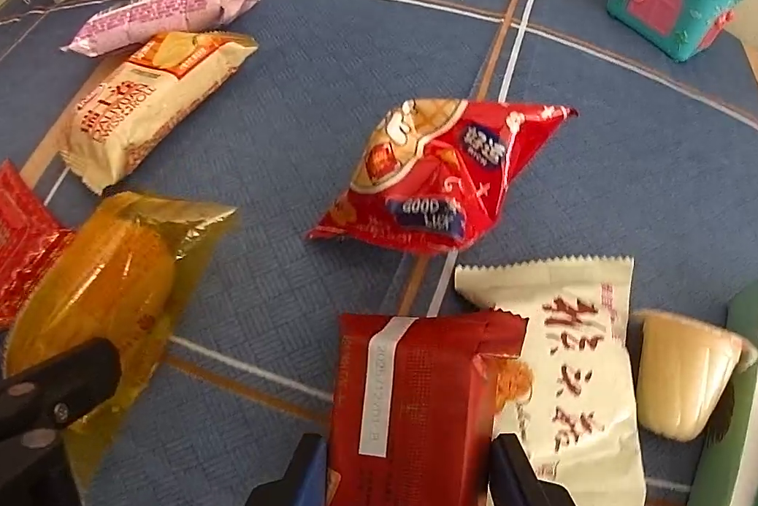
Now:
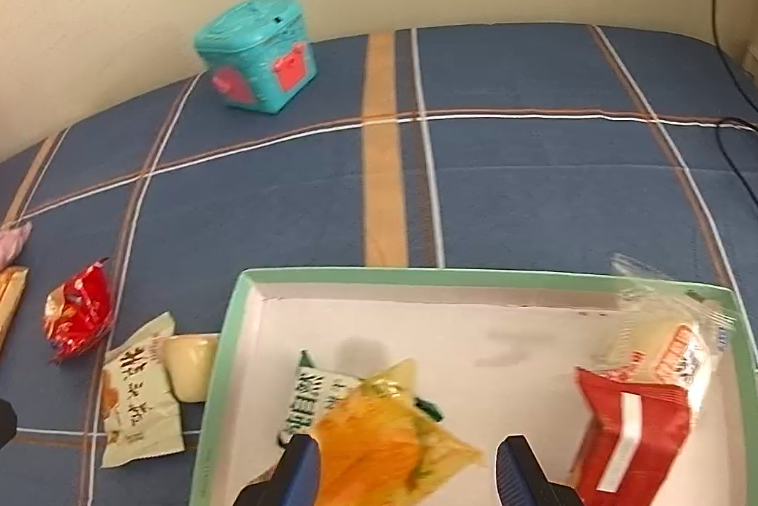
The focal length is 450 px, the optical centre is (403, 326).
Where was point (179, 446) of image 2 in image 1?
[641, 505]
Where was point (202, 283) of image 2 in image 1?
[651, 236]
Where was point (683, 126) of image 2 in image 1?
out of view
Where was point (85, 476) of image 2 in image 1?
hidden
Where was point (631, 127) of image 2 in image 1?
out of view
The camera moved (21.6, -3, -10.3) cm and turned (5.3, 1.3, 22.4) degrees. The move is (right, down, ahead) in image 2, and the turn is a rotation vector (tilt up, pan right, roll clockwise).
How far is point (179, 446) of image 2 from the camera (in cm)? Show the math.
In image 1: (641, 505)
Lens distortion: too large to triangulate
Depth by eye ≈ 22.3 cm
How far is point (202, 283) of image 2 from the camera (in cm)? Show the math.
In image 1: (651, 236)
Lens distortion: too large to triangulate
Depth by eye ≈ 27.8 cm
